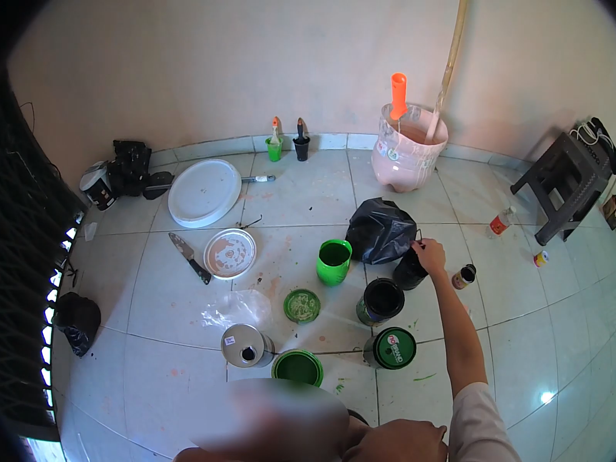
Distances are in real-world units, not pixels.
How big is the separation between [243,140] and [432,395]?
1.140m

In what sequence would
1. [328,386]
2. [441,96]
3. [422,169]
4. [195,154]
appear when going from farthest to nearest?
[195,154] → [422,169] → [441,96] → [328,386]

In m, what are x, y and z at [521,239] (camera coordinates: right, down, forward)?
(0.910, 0.025, 0.710)

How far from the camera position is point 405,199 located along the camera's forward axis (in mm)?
839

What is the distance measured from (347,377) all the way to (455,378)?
32.6cm

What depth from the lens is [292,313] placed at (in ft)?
2.036

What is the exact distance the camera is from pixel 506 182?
0.881 metres

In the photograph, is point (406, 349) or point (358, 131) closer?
point (406, 349)

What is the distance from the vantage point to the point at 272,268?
0.694 m

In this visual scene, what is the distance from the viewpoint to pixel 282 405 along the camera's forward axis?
0.433 meters

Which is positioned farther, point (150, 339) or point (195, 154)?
point (195, 154)

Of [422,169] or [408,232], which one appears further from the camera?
[422,169]

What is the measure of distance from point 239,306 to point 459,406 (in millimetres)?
554

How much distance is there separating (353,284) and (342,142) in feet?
1.960

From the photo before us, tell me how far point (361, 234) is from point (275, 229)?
276mm

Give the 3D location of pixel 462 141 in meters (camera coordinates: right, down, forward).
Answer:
(0.672, -0.406, 0.835)

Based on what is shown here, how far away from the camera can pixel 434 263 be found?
18.81 inches

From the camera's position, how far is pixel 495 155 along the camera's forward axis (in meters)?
0.889

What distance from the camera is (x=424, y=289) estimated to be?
0.658m

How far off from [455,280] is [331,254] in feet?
1.372

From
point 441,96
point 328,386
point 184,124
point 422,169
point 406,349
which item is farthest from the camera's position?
point 184,124

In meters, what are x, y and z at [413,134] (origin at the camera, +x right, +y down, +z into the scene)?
(0.395, -0.374, 0.788)

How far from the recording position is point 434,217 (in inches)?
31.04
